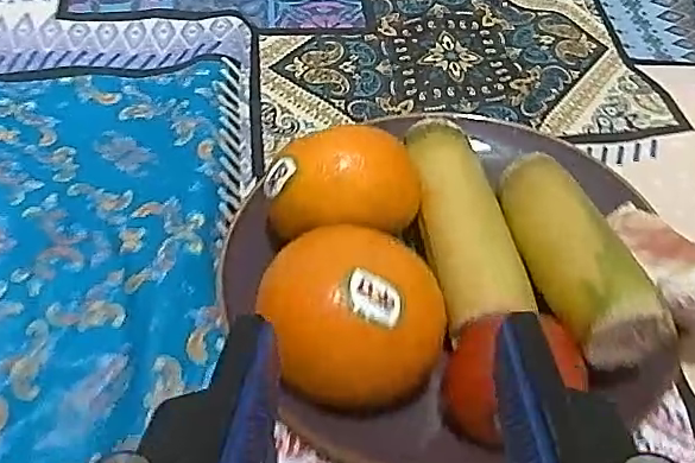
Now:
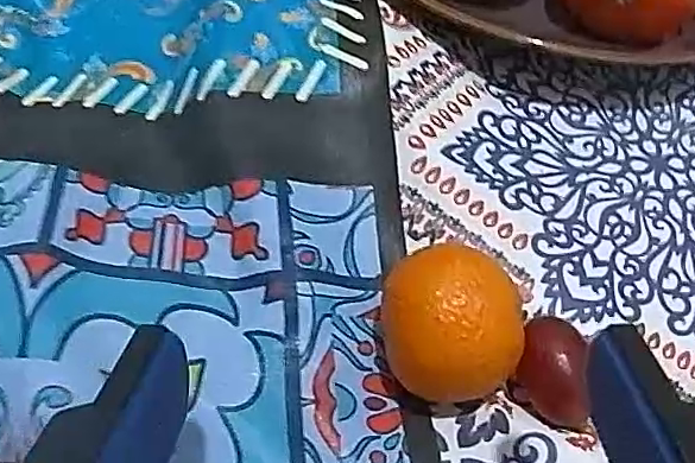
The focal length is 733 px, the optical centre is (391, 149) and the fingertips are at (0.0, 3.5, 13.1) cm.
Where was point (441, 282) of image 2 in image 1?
out of view
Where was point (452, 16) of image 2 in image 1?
[338, 453]
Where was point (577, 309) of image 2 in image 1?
out of view
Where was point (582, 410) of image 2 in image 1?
out of view
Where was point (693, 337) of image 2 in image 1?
out of view
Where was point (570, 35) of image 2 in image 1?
[458, 447]
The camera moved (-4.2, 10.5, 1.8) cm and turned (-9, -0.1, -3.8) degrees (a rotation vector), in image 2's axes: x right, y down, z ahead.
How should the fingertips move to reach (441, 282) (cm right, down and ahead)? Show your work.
Match in image 1: out of view, so can't triangulate
Depth by eye ≈ 16.0 cm
Right of the camera = (x − centre x) × depth ÷ focal length = (441 − 391) × 16.0 ÷ 733 = 1.1 cm
Down from the camera = (y − centre y) × depth ÷ focal length = (282 − 149) × 16.0 ÷ 733 = 2.9 cm
From the fingertips = (right, down, depth) − fingertips = (1.1, 2.9, 16.0) − (0.0, 3.5, 13.1) = (1.1, -0.6, 2.9) cm
Is that point where the fingertips would close? no
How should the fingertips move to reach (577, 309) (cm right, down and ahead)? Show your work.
Match in image 1: out of view, so can't triangulate
Depth by eye ≈ 18.7 cm
Right of the camera ≈ 4.9 cm
Down from the camera ≈ 4.3 cm
From the fingertips = (right, down, depth) − fingertips = (4.9, 4.3, 18.7) − (0.0, 3.5, 13.1) = (4.9, 0.8, 5.6) cm
Is that point where the fingertips would close? no
